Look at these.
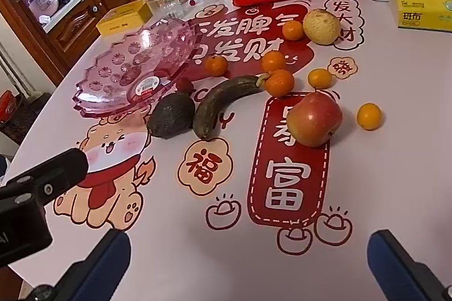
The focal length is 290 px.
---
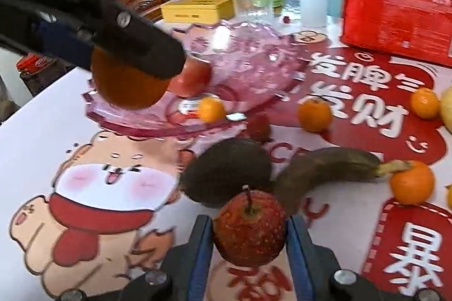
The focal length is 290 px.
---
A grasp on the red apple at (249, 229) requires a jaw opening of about 3.2 cm.
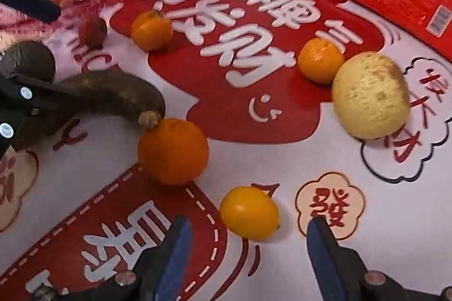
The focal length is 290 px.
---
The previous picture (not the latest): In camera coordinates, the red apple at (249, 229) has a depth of 10.5 cm.
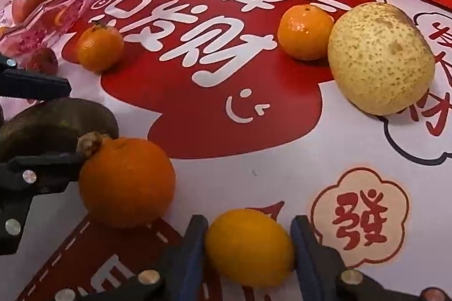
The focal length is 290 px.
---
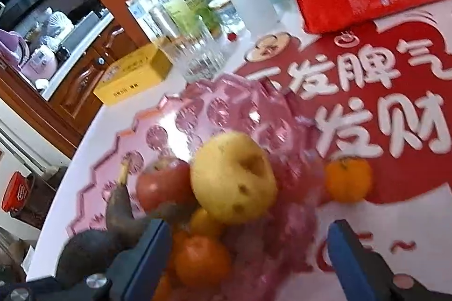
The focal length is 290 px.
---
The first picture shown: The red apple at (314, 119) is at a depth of 32.4 cm.
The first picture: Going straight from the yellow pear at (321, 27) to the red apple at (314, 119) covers 21.4 cm.
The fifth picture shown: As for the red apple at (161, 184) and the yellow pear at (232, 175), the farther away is the red apple.
